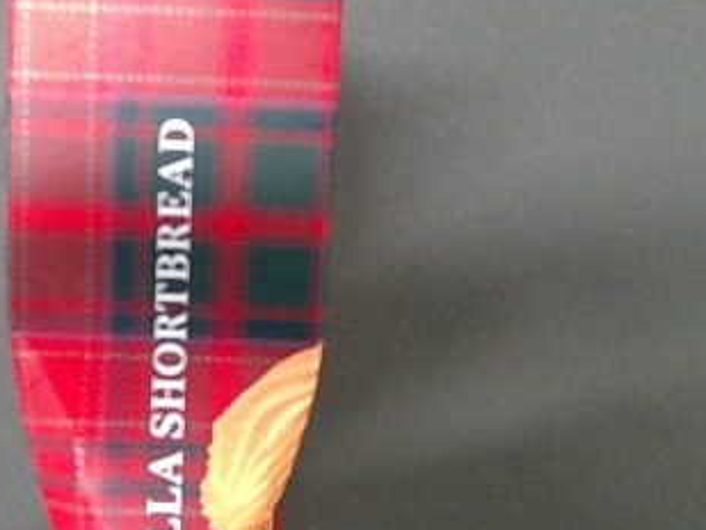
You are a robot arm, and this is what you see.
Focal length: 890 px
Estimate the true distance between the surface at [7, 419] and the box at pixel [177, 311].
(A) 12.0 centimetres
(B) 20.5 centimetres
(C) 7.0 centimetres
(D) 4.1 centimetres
A

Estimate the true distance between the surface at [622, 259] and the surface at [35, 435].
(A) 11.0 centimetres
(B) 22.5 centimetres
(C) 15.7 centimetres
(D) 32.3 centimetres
C

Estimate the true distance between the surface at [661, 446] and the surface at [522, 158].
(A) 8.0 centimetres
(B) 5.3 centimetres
A

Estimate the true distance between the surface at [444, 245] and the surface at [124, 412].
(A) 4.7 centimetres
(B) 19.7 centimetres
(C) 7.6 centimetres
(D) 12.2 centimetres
D

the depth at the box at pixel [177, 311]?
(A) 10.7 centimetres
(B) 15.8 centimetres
A

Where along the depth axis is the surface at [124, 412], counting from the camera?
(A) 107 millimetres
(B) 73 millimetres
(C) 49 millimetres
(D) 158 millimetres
A

